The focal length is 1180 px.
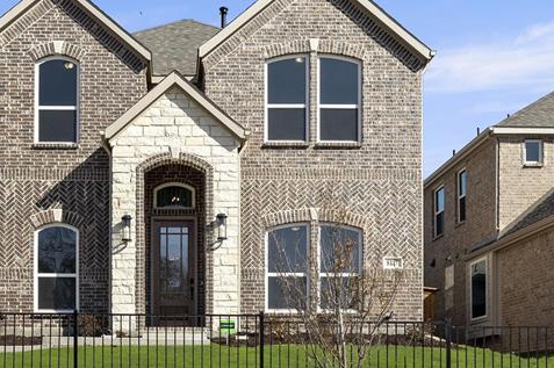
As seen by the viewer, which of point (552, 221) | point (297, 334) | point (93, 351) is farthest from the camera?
point (552, 221)

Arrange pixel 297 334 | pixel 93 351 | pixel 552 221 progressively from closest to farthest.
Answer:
1. pixel 93 351
2. pixel 297 334
3. pixel 552 221

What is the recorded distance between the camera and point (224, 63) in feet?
84.8

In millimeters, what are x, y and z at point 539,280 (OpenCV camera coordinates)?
(6136, 2260, 28394)

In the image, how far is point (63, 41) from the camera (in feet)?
84.7

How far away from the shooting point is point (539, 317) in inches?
1115

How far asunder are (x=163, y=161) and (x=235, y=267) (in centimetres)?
262

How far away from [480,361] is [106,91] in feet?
32.9

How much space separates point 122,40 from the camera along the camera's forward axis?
1019 inches

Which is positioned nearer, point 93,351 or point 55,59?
point 93,351

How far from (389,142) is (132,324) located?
682 cm

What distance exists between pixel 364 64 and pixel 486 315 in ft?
31.1

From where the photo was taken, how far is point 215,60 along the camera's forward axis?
25.8 meters

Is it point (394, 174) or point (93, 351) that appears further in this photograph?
point (394, 174)

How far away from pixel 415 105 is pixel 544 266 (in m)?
5.27

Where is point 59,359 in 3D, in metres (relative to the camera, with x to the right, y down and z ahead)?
(-3.48, 2.81, 18.81)

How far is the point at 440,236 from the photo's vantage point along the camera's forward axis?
1497 inches

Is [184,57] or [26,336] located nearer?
[26,336]

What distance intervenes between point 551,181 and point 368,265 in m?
8.03

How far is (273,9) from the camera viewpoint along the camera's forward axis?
2604cm

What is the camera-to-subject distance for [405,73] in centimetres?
2611

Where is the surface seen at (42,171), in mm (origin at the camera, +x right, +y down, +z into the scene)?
(-5116, -278, 25549)

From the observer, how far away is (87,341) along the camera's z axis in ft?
74.1
